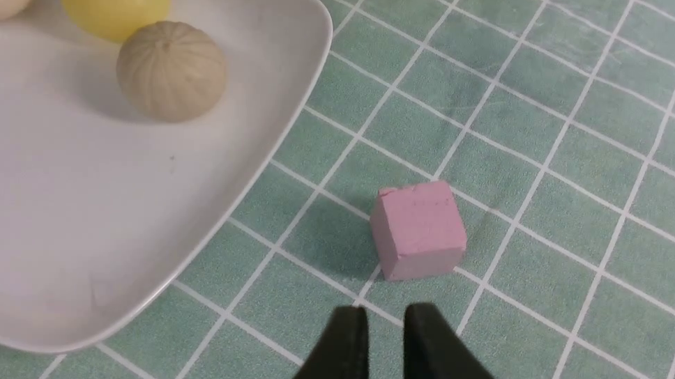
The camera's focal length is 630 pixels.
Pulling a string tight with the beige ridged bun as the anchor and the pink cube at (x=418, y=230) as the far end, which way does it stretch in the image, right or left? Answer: right
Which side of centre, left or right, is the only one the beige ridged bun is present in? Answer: left
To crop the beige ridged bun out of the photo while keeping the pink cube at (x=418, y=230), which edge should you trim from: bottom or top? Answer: top
